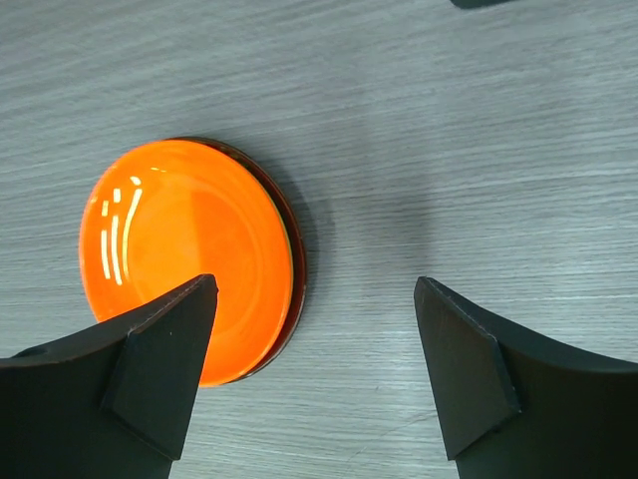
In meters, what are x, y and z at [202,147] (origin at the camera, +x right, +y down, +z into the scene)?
(-0.066, -0.052, 0.219)

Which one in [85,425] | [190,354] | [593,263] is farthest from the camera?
[593,263]

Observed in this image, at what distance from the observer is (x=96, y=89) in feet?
0.896

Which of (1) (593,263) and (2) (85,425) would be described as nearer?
(2) (85,425)

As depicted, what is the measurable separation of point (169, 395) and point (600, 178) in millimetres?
216

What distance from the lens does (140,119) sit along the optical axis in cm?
26.6

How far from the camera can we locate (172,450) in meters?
0.109

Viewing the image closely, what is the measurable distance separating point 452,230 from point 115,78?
0.805 feet

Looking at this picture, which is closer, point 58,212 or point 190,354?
point 190,354

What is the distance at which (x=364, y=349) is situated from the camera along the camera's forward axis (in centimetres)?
24.0

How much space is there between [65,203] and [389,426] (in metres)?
0.281

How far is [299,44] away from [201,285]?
16.5 centimetres

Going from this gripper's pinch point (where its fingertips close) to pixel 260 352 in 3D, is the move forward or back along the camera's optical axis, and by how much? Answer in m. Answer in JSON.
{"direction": "forward", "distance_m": 0.075}

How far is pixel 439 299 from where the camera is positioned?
4.79 inches

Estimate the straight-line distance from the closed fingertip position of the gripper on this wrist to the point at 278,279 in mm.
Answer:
76

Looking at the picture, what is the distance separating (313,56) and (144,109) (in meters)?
0.123

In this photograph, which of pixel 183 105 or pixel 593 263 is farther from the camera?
pixel 183 105

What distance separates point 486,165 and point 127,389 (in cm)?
19.5

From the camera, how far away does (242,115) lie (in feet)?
0.802

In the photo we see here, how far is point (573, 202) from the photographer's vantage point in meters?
0.199

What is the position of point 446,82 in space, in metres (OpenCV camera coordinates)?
(0.068, -0.084, 0.210)

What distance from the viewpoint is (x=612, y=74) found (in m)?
0.188

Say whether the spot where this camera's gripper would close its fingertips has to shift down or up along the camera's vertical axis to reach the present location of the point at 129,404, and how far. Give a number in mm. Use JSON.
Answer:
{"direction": "down", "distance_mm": 18}

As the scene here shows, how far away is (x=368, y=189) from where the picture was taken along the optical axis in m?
0.228

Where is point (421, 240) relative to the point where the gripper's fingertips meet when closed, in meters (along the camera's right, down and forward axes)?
(0.060, -0.017, 0.073)

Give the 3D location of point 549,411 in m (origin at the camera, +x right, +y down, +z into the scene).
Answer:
(0.037, 0.028, 0.063)

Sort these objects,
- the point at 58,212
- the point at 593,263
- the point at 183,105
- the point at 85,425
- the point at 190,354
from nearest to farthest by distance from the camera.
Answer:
the point at 85,425 < the point at 190,354 < the point at 593,263 < the point at 183,105 < the point at 58,212
